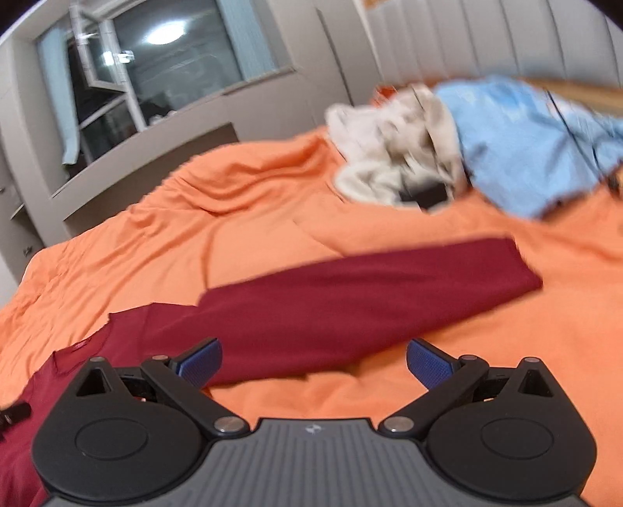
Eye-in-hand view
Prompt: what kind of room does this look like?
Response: It looks like a bedroom, seen from over a bed.

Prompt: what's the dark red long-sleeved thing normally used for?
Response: It's a garment worn on the upper body.

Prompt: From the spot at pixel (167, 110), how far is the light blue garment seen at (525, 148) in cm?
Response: ~270.4 centimetres

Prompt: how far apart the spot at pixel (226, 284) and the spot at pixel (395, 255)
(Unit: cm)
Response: ~22.2 centimetres

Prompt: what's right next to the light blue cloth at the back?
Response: A crumpled cream or beige cloth is next to it, on its left.

